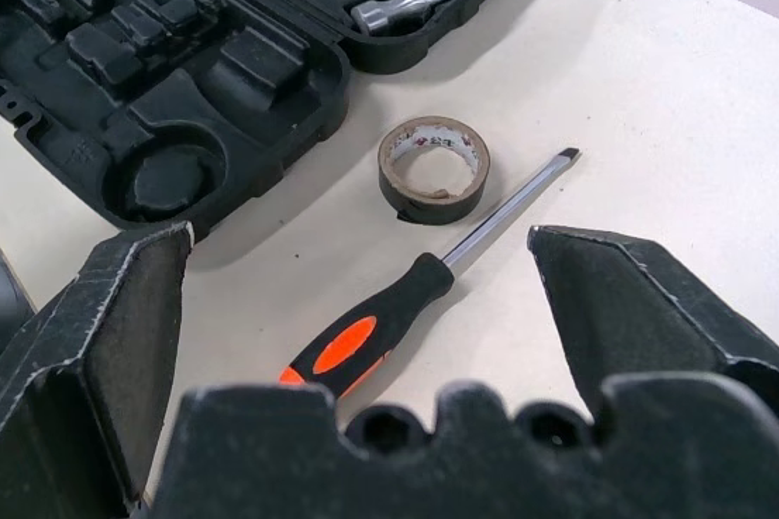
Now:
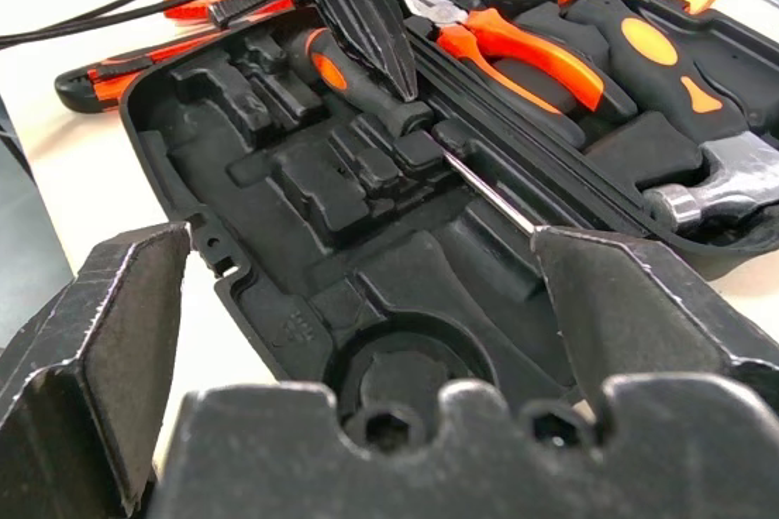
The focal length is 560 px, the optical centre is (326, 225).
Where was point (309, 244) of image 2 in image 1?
[103, 102]
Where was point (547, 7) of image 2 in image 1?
out of view
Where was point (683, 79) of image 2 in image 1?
out of view
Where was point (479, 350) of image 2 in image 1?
[216, 140]
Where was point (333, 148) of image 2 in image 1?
[115, 24]
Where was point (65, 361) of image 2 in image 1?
on the gripper
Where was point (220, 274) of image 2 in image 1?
[19, 126]
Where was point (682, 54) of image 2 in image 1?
out of view
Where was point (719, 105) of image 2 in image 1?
out of view
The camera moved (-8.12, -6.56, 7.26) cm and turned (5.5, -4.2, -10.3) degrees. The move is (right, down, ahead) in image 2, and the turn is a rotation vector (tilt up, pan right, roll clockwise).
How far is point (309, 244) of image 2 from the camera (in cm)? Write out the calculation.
Match in image 1: (103, 102)
Lens distortion: small
With the camera's turn undone = (103, 102) rotated by (-5.5, 4.2, 10.3) degrees = (172, 127)
Shift in x = 172 − 309 = -137 px
Pixels from centre = 172 − 326 = -154 px
Depth = (focal length × move right − pixels from centre × move ahead) / shift = (560 × (-8.12) − (-154) × 7.26) / (-137) = (-4547.2 − (-1118.04)) / (-137) = -3429.16 / (-137) = 25.0 cm
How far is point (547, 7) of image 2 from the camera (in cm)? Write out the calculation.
Match in image 1: out of view, so can't triangulate
Estimated depth ≈ 30.5 cm
